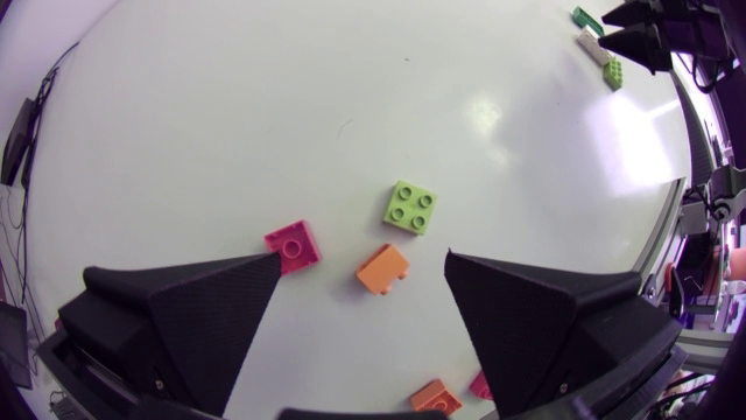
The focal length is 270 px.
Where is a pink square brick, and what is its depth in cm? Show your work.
Position in the image: (291, 244)
Edge pixels: (283, 228), (301, 270)
Size in pixels = sqrt((301 - 283)^2 + (270 - 228)^2) = 46 px
Real size ≈ 3.2 cm
Depth = focal length * real size / size in pixels = 270 * 3.2 / 46 = 18.8 cm
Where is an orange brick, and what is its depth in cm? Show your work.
Position in the image: (382, 268)
Edge pixels: (365, 287), (401, 253)
Size in pixels = sqrt((401 - 365)^2 + (287 - 253)^2) = 50 px
Real size ≈ 3.3 cm
Depth = focal length * real size / size in pixels = 270 * 3.3 / 50 = 17.8 cm
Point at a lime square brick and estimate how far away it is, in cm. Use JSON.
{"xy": [410, 207], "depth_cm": 18.5}
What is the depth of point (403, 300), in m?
0.19
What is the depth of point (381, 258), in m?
0.17
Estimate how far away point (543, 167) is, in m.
0.21
